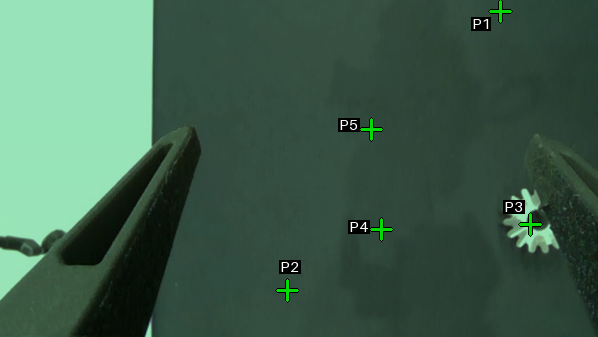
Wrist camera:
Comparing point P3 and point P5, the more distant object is point P5.
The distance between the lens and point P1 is 366 mm.
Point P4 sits 378 mm from the camera.
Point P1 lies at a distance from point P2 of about 321 mm.
